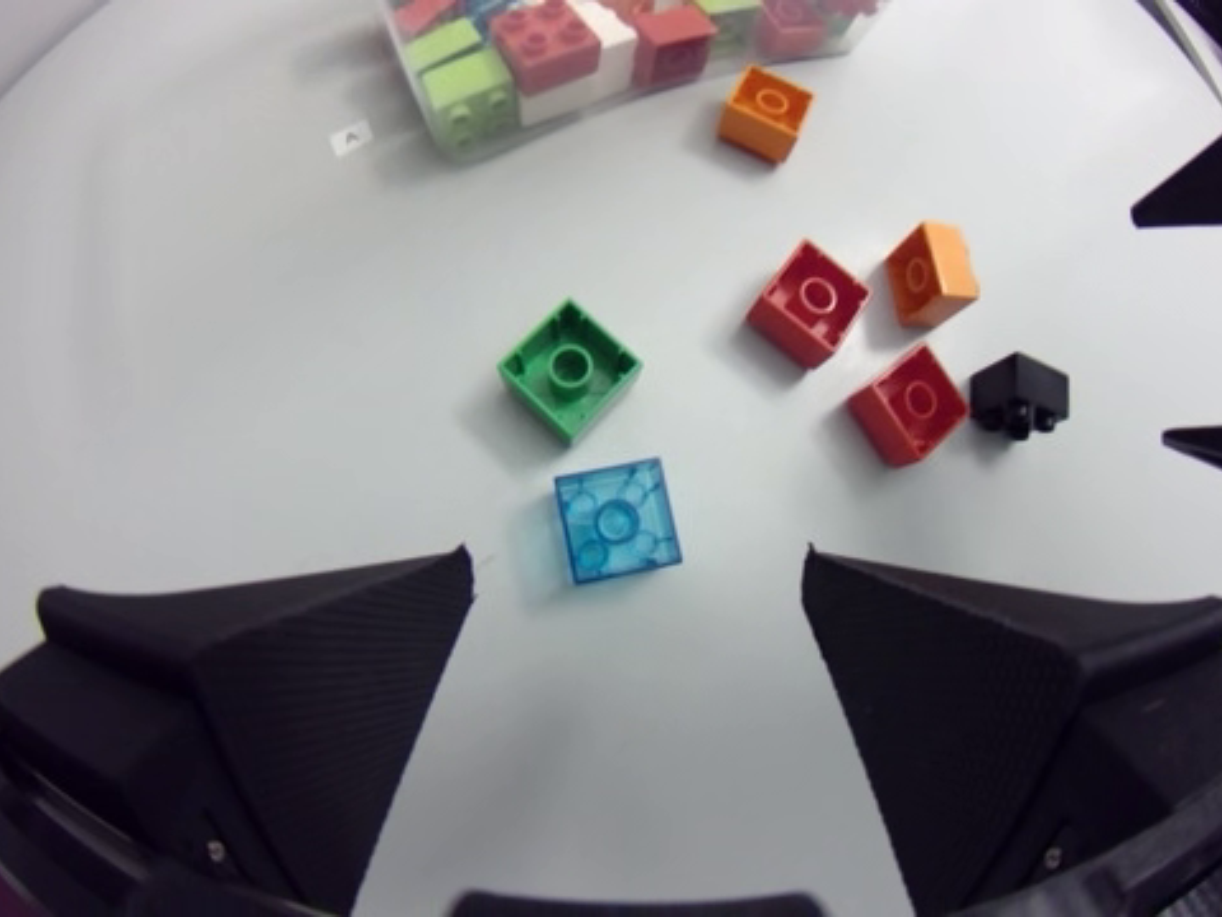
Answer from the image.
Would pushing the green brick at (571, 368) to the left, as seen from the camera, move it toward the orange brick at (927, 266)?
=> No.
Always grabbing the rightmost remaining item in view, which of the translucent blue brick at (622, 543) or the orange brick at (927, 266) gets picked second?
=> The translucent blue brick.
